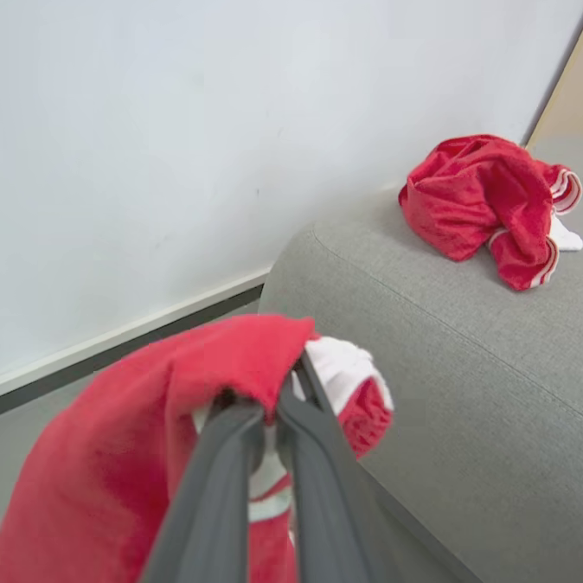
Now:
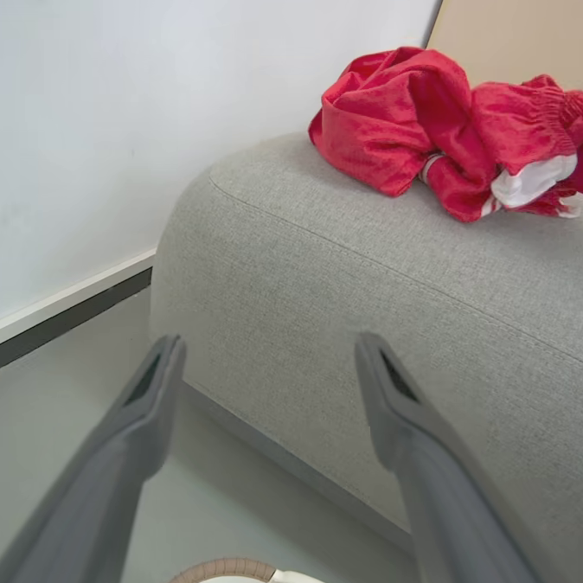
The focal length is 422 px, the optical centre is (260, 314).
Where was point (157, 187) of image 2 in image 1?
[273, 219]
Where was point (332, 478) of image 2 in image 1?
[381, 481]
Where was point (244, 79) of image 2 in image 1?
[358, 128]
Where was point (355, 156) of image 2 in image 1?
[429, 227]
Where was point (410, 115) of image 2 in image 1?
[477, 198]
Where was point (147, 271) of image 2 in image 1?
[256, 286]
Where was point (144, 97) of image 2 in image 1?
[270, 150]
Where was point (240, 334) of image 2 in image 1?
hidden
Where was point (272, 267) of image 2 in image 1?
[350, 308]
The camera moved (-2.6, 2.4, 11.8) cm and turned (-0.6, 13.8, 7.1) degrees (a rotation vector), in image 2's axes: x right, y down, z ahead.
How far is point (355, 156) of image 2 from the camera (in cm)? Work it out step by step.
Match in image 1: (429, 227)
Lens distortion: small
With the camera's turn undone = (429, 227) rotated by (0.6, -13.8, -7.1) degrees = (309, 215)
Disparity in y = 215 - 156 = 59 px
Pixels from centre = 215 - 314 = -99 px
Depth = (focal length * move down - pixels from centre * move ahead) / disparity = (422 * 2.4 - (-99) * 11.8) / 59 = (1012.8 - (-1168.2)) / 59 = 2181 / 59 = 37.0 cm
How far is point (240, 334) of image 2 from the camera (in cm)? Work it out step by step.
Match in image 1: hidden, so can't triangulate
Estimated depth ~ 39.3 cm
